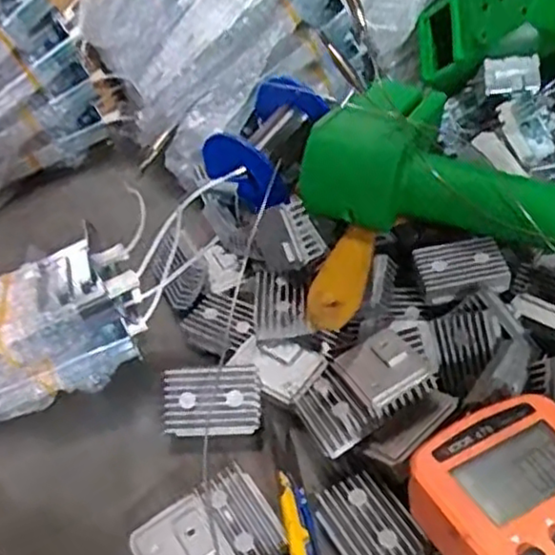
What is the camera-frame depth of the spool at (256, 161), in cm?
45.9
